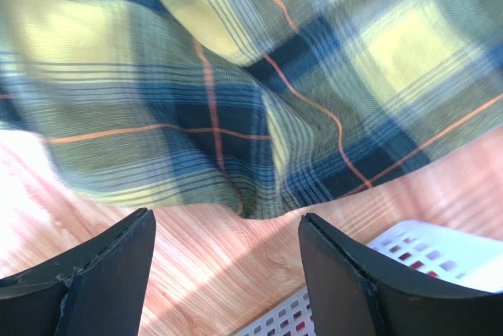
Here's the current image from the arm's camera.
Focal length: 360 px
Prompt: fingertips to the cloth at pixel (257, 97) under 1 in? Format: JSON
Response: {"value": false}

